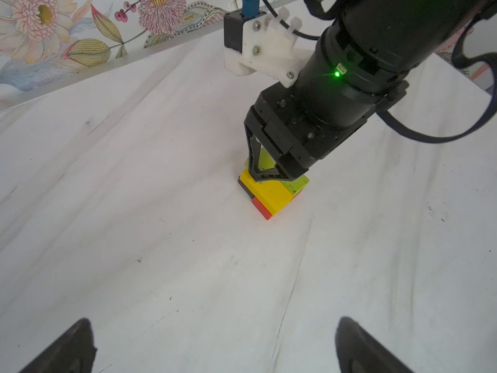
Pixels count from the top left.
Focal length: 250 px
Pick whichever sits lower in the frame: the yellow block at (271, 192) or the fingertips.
The fingertips.

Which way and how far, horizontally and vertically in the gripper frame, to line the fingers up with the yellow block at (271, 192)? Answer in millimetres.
69 millimetres right, then 43 millimetres down.

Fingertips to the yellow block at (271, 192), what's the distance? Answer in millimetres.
213 millimetres.

